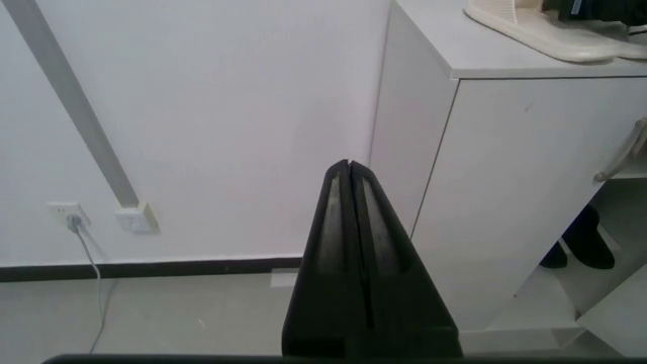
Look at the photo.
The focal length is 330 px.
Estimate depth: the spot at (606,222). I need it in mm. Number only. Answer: 788
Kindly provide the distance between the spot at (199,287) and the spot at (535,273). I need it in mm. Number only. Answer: 1046
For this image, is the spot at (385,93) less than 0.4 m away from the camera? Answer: No.
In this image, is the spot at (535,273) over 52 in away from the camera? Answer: No.
